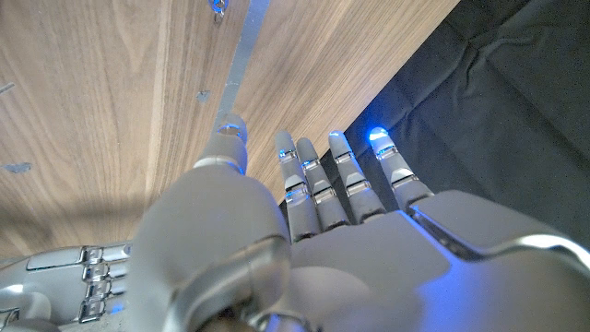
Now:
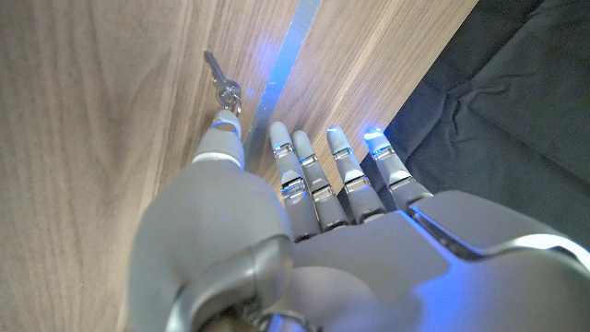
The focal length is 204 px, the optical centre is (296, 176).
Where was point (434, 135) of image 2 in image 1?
[443, 87]
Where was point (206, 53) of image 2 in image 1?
out of view
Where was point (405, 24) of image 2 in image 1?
out of view
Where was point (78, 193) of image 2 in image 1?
[110, 63]
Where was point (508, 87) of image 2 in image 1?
[537, 37]
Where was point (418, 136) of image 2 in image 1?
[426, 88]
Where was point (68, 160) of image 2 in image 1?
[101, 33]
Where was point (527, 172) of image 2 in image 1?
[523, 136]
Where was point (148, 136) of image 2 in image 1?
[155, 26]
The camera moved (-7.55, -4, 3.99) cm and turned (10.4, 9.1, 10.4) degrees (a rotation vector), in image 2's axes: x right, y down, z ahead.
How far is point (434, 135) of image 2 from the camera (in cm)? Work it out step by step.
In image 1: (443, 87)
Lens distortion: small, but non-square pixels can throw off triangulation
Estimated depth ≈ 35.4 cm
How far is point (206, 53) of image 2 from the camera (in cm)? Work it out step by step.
In image 1: out of view, so can't triangulate
Estimated depth ≈ 13.2 cm
